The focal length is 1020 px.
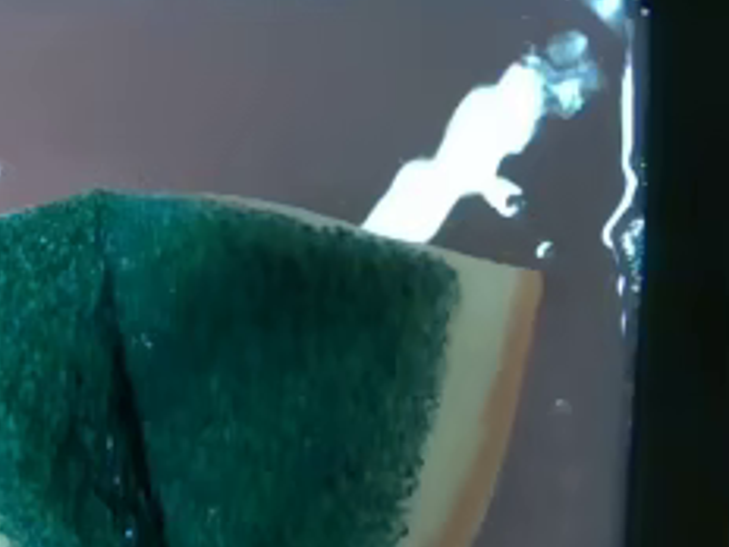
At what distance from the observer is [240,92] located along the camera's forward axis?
214 mm

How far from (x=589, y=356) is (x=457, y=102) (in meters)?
0.06

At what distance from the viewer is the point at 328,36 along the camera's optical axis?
0.21 m

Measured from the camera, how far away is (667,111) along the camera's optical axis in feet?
0.68

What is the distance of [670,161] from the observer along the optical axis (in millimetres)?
204

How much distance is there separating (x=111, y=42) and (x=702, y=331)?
12.9 cm

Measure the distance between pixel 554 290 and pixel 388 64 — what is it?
0.06 metres

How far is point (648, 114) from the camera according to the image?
21.2 cm

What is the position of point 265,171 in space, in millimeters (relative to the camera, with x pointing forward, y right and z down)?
(214, -21, -21)

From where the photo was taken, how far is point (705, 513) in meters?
0.18

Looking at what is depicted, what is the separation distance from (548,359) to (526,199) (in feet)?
0.11

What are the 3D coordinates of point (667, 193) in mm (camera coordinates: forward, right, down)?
(205, 55, -15)

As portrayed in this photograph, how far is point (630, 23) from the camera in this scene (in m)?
0.21

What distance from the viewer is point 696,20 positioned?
19.6cm

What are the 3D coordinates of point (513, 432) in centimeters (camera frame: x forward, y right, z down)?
(21.1, 2.9, 3.2)

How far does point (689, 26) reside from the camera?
19.8 centimetres
